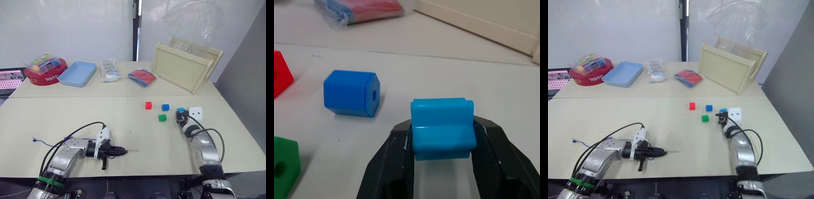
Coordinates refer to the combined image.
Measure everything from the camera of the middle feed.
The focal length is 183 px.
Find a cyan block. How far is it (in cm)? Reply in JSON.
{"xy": [442, 127], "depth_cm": 8.4}
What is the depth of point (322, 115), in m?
0.14
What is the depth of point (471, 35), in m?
0.31
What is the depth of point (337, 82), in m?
0.12
